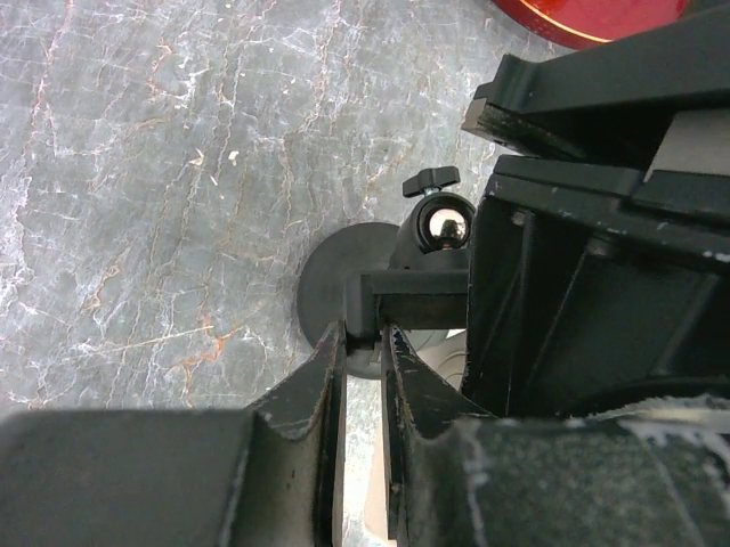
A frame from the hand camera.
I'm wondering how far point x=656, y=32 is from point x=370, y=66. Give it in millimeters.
About 326 mm apart.

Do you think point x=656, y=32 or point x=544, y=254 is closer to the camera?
Point x=656, y=32, it seems.

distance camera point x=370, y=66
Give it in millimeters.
Close to 355 mm.

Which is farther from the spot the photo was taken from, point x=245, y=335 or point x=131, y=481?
Point x=245, y=335 sits farther back.

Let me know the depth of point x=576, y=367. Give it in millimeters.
86 mm from the camera.

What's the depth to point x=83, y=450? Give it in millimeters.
It's 33 mm away.

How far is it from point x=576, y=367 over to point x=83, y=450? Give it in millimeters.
I get 81 mm.

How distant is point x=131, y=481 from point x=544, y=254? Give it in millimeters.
About 82 mm.

